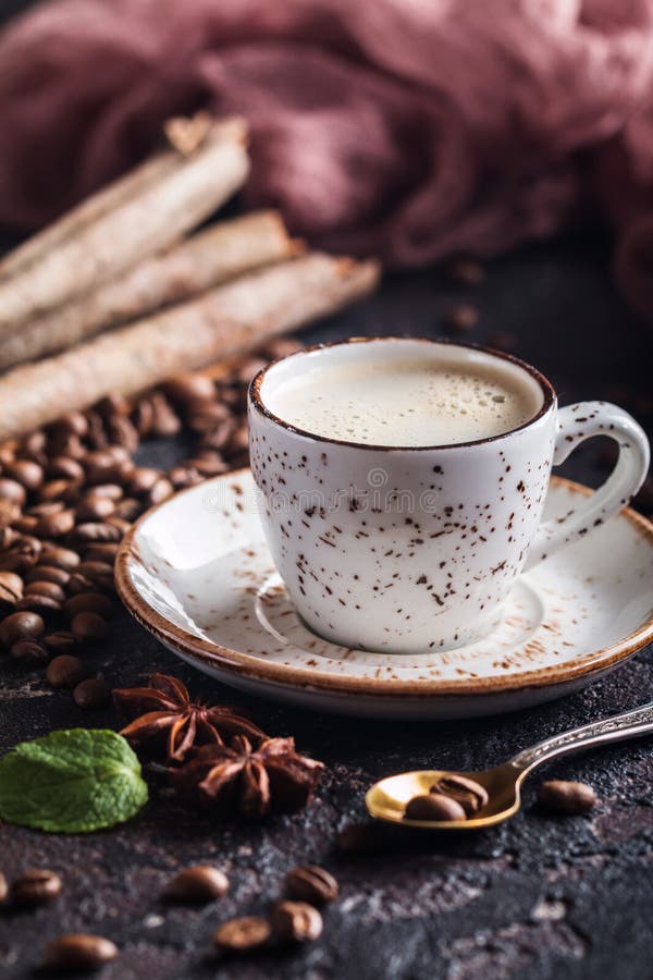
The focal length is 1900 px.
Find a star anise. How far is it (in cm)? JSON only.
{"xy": [177, 719], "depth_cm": 36.3}
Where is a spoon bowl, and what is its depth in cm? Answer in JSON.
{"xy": [421, 784], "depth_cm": 34.7}
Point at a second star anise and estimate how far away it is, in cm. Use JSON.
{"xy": [248, 778], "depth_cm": 34.5}
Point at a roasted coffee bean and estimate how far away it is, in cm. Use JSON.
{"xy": [78, 952], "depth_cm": 31.0}
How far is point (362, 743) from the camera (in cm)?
36.7
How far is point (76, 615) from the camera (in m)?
0.41
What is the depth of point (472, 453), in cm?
35.8
